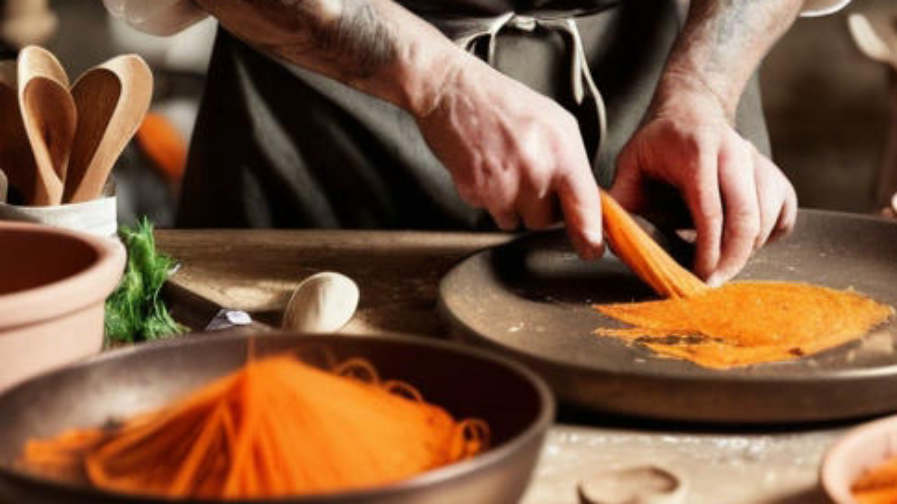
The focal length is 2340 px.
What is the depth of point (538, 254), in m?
1.615
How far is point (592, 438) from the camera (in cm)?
133.4
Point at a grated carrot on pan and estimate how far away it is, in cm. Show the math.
Location: (267, 434)
Edge pixels: (21, 458), (484, 423)
Apparent size = √((484 - 21)² + (458 - 423)²) = 464 px
Real size ≈ 23.0 cm
Distance = focal length · real size / apparent size = 2340 · 23.0 / 464 = 116.0 cm
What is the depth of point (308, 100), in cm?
202.8
